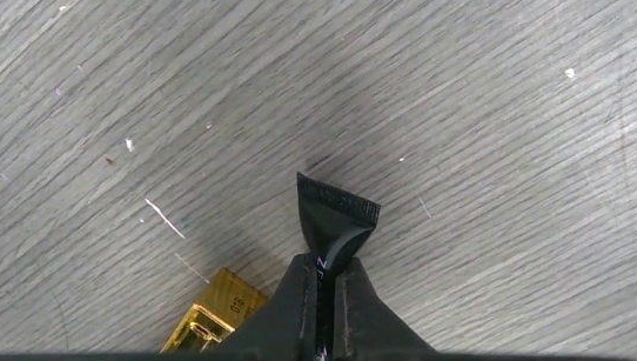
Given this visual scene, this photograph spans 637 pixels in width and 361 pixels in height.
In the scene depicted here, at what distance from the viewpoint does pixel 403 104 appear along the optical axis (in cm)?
13.7

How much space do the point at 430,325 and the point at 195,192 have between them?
8.2cm

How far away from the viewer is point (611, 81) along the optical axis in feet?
0.41

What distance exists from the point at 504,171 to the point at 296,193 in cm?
5.9

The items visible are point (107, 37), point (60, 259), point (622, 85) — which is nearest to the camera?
point (622, 85)

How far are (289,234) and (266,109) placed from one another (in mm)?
38

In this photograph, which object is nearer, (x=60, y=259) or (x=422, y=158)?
(x=422, y=158)

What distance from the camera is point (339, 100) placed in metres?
0.14

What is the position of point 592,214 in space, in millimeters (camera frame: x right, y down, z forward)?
(75, 9, 135)

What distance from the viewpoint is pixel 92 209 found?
0.16 meters

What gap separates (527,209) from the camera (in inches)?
5.44

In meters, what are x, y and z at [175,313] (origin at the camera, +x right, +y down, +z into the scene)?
(-0.048, 0.044, 0.169)

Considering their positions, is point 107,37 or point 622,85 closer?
point 622,85

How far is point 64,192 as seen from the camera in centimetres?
16.4

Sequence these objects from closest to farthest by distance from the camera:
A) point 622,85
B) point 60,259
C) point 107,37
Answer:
1. point 622,85
2. point 107,37
3. point 60,259

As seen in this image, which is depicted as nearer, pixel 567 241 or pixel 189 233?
pixel 567 241

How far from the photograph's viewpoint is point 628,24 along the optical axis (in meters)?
0.12

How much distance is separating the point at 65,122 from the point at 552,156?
0.464ft

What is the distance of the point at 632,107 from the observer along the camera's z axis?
0.13 metres

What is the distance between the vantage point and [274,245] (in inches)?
6.11

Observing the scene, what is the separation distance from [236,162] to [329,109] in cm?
3.2

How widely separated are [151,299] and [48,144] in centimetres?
5.9

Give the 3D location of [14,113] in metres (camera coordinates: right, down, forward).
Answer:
(-0.093, -0.020, 0.159)
